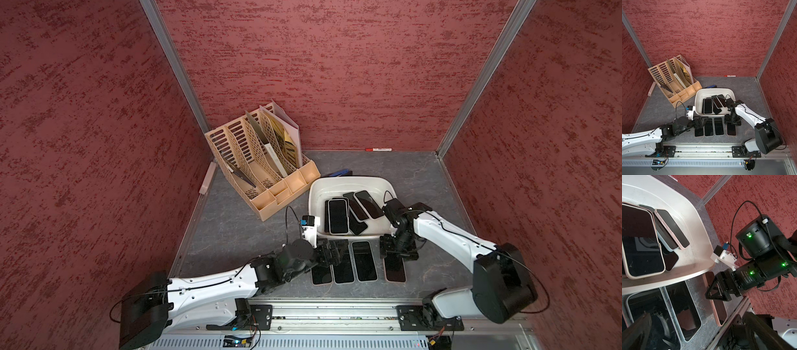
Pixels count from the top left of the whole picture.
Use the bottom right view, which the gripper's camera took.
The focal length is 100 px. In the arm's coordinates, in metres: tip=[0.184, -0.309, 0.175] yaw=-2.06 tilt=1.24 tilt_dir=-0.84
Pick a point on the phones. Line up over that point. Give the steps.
Phones: at (683, 308)
Spot straight below the gripper: (639, 326)
Offset right in the picture ≈ 0.098 m
Offset up in the picture ≈ 0.044 m
Picture right, in the arm's axes = (cos(yaw), sin(yaw)) = (cos(-2.06), sin(-2.06)) = (-0.470, -0.883)
Picture up, in the arm's axes = (-sin(yaw), cos(yaw)) = (0.883, -0.470)
Move = offset right × picture right + offset up × picture up = 0.098 × (-0.470, -0.883) + 0.044 × (0.883, -0.470) = (-0.007, -0.107) m
Goal = tip + move = (0.184, -0.309) + (-0.007, -0.107) = (0.177, -0.416) m
Length of the move = √((-0.007)² + (-0.107)²) = 0.107 m
Already lined up (within 0.02 m)? 0.107 ≥ 0.02, so no
